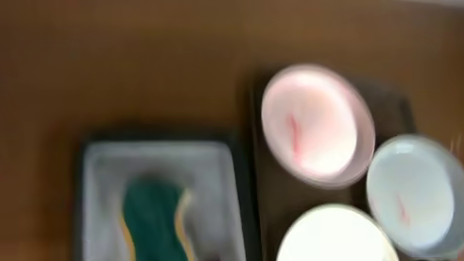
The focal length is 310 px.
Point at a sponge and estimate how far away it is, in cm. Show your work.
Position in the image: (161, 252)
Opposite edges: (124, 235), (184, 232)
Apparent size = √((184 - 124)² + (235 - 232)²) = 60 px
Physical size ≈ 6.6 cm
Distance from the camera = focal length × physical size / apparent size = 310 × 6.6 / 60 = 34.1 cm
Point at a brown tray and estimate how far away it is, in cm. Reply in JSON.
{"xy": [286, 197], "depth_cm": 42.7}
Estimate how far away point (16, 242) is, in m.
0.310
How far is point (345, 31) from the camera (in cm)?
58.9
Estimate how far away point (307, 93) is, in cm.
49.7
